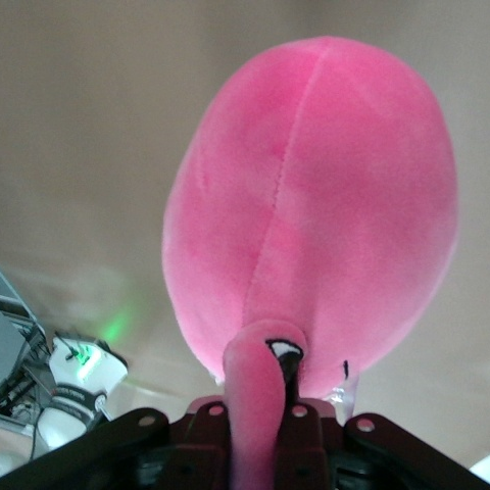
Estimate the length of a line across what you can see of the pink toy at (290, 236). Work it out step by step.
True span ~ 16.5 cm
Opposite edges: (191, 349), (426, 84)
Apparent span = sqrt((426 - 191)**2 + (349 - 84)**2) = 354 px
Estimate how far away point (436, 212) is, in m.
0.17
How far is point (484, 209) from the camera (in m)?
0.48
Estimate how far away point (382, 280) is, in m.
0.16
